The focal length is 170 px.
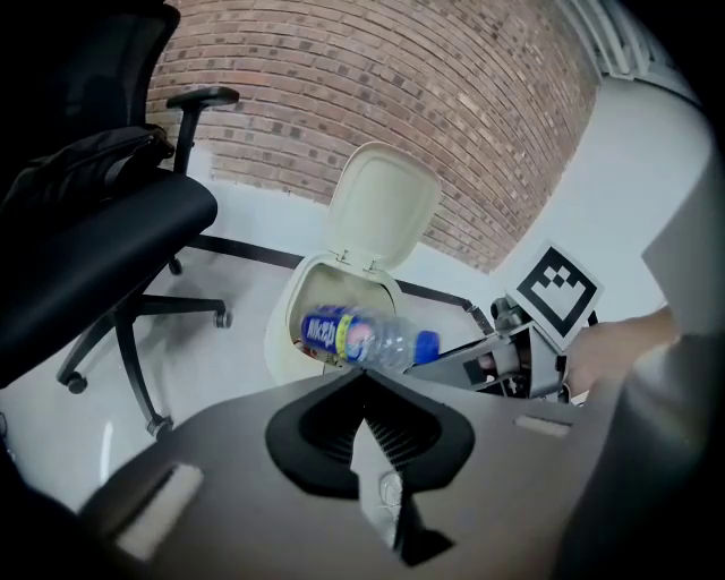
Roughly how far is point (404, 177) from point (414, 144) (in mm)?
541

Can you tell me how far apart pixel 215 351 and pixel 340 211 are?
561 mm

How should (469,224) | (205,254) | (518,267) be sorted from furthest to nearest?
(518,267) > (469,224) > (205,254)

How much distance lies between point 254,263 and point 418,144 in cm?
93.9

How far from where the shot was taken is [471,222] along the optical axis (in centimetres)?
89.3

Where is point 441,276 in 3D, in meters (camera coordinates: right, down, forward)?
(0.554, -0.081, 1.121)

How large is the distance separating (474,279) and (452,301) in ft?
0.833

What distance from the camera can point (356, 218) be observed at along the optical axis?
314mm

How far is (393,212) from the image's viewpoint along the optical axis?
0.312m

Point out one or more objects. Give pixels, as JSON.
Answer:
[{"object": "bottle", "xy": [356, 337]}, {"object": "brick wall", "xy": [397, 102]}]

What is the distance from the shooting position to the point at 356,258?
0.357 metres

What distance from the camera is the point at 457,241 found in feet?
3.206

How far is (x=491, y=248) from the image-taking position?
105.8 centimetres

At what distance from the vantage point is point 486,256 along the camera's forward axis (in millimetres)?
1106

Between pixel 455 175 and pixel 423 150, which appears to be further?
pixel 455 175

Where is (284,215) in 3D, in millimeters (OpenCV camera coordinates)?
(-346, -329, 698)

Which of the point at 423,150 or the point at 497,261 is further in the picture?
the point at 497,261

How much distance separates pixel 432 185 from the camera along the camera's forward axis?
0.273 meters
